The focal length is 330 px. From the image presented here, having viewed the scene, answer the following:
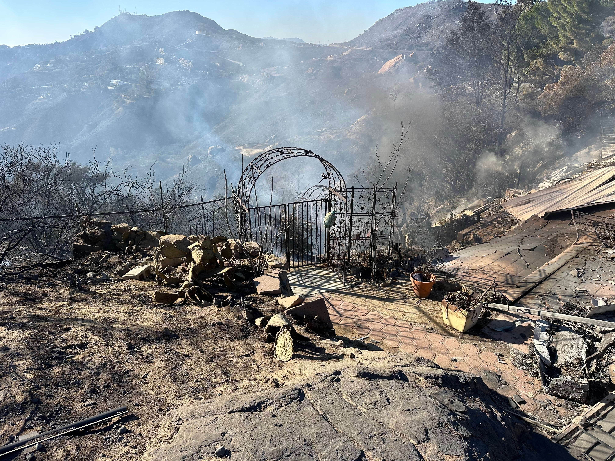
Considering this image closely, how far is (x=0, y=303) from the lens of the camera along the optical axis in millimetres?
4234

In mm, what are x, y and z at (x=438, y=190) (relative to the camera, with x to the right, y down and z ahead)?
(10582, -3244, 26344)

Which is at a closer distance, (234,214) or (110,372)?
(110,372)

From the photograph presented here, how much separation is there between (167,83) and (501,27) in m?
73.2

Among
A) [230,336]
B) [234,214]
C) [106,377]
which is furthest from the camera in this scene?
[234,214]

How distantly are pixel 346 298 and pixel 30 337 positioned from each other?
4.98m

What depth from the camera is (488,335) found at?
17.9ft

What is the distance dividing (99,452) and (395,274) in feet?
22.0

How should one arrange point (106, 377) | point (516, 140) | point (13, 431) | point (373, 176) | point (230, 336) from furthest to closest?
1. point (373, 176)
2. point (516, 140)
3. point (230, 336)
4. point (106, 377)
5. point (13, 431)

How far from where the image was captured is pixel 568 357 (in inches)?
179

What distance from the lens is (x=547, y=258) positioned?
871cm

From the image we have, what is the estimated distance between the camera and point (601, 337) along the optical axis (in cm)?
459

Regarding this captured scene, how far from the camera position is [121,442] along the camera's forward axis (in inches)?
86.2

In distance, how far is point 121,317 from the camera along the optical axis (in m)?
4.23

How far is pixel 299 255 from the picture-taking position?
9211 mm

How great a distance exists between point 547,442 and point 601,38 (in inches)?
1248

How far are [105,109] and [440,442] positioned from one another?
82.6 m

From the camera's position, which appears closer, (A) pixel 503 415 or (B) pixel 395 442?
(B) pixel 395 442

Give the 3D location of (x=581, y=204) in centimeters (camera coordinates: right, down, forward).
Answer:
(895, -86, 1064)

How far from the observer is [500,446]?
8.18 ft

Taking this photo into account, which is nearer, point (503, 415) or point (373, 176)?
point (503, 415)

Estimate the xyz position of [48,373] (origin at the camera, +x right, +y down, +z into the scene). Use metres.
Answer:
(-2.24, 1.24, 2.82)

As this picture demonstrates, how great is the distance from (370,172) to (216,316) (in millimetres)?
23669
